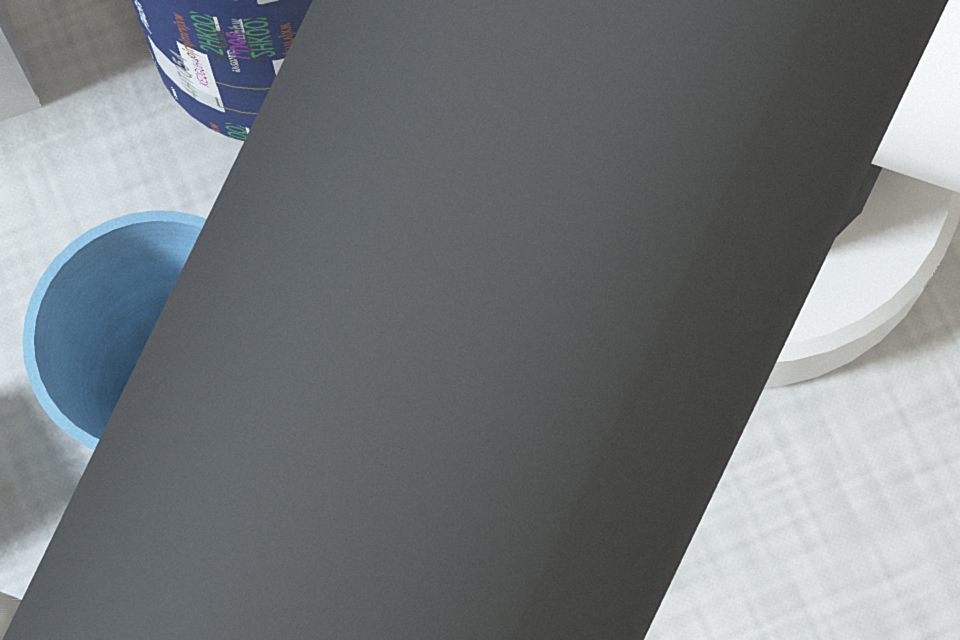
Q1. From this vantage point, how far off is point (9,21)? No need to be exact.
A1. 66 centimetres

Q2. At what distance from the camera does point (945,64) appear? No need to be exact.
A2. 44 centimetres

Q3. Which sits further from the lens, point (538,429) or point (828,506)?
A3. point (828,506)

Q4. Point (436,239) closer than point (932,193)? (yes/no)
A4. yes

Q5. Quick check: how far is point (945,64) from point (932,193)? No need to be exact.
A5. 17 centimetres

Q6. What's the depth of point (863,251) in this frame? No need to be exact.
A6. 60 centimetres

